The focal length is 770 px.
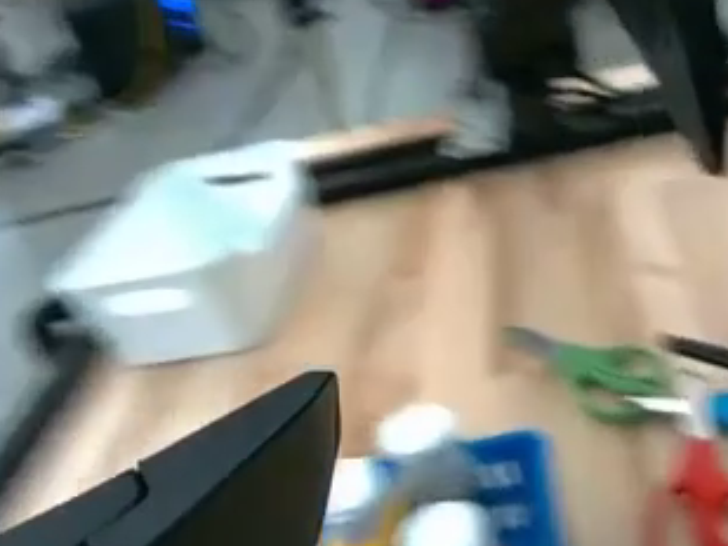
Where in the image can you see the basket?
(505,521)

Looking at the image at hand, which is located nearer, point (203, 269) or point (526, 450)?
point (526, 450)

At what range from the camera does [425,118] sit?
0.814m

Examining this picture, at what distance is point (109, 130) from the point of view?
14.770 feet

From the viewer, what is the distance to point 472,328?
0.515 metres

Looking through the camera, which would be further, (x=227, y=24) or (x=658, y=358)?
(x=227, y=24)

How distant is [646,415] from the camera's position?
1.282 feet

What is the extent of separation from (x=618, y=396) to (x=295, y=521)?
0.358 metres

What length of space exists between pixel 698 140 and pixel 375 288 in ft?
1.327

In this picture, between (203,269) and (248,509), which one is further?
(203,269)

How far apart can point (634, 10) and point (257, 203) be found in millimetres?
525

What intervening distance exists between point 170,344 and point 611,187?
0.363 m

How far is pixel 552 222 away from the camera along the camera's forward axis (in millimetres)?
589

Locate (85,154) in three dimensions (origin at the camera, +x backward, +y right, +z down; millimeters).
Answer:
(-4286, -1421, -623)

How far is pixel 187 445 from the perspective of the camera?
84 millimetres

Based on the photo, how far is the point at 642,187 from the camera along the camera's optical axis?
1.926 feet

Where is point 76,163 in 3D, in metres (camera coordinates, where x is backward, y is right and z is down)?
(-4.187, -1.433, -0.560)

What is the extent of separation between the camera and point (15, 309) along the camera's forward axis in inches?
118.55
